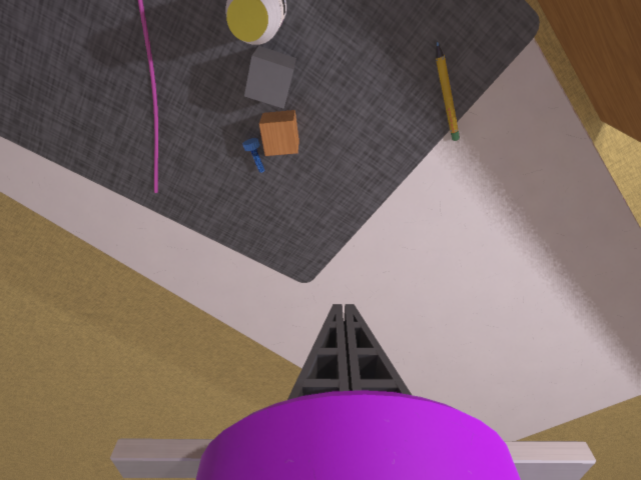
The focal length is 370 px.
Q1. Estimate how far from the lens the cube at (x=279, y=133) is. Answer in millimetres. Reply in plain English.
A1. In camera coordinates, the cube at (x=279, y=133) has a depth of 411 millimeters.

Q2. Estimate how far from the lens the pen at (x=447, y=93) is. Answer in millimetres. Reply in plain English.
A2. In camera coordinates, the pen at (x=447, y=93) has a depth of 415 millimeters.

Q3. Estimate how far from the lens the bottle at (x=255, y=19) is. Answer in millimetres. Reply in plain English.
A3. In camera coordinates, the bottle at (x=255, y=19) has a depth of 280 millimeters.

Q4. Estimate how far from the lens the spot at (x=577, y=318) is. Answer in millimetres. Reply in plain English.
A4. In camera coordinates, the spot at (x=577, y=318) has a depth of 653 millimeters.

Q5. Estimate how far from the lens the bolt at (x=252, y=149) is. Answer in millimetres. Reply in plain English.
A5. In camera coordinates, the bolt at (x=252, y=149) has a depth of 442 millimeters.

